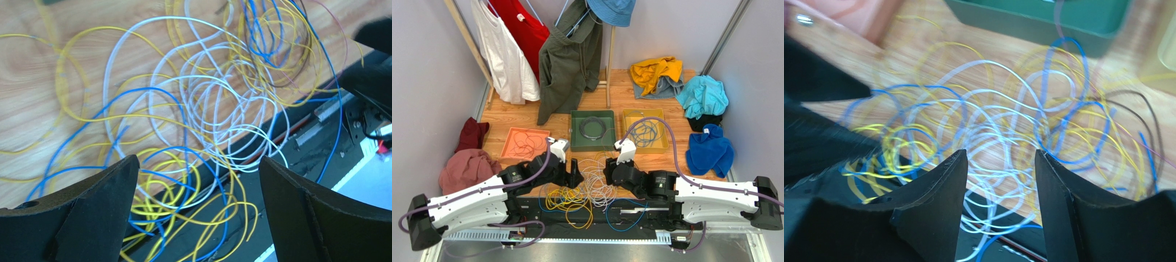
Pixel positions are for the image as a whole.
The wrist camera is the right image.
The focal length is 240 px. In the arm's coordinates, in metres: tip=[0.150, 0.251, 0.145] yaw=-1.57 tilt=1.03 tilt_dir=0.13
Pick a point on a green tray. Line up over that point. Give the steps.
Green tray: at (1034, 24)
Going straight down, the gripper lands at: (1024, 159)
Gap right in the image ≈ 0.018 m
Gap up in the image ≈ 0.141 m
Image right, in the arm's axes = (cos(yaw), sin(yaw)) = (cos(-1.57), sin(-1.57)) = (0.001, -1.000)
Image up, in the arm's axes = (-sin(yaw), cos(yaw)) = (1.000, 0.001)
Move = gap right * image right + gap up * image up = 0.018 * (0.001, -1.000) + 0.141 * (1.000, 0.001) = (0.141, -0.018) m
New position = tip + move = (0.150, 0.251) + (0.141, -0.018) = (0.291, 0.233) m
Distance to move = sqrt(0.141^2 + (-0.018)^2) = 0.142 m
Already lined up (within 0.02 m)? 0.142 >= 0.02, so no
